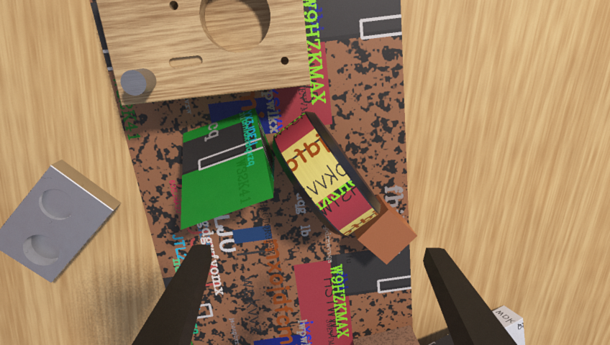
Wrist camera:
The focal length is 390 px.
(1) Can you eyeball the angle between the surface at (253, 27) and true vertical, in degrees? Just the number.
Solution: 90
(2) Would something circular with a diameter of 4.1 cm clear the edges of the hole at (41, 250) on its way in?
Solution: No.
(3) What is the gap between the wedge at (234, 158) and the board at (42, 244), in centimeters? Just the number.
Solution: 6.9
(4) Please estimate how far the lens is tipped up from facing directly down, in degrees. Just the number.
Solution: 18
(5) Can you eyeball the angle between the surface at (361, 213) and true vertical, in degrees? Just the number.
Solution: 57
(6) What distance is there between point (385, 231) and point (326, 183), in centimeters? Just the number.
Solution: 9.2
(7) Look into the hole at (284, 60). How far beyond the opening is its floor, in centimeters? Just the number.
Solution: 0.8
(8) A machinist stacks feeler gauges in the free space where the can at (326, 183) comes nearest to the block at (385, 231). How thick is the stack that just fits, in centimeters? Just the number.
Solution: 1.4
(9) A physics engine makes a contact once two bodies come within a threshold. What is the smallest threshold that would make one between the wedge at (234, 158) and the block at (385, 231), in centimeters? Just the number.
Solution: 8.3
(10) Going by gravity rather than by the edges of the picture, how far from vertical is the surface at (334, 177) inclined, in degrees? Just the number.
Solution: 79
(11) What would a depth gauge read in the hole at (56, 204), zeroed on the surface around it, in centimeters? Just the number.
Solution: 0.4
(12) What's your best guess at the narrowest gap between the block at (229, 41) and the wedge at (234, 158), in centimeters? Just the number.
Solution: 1.7
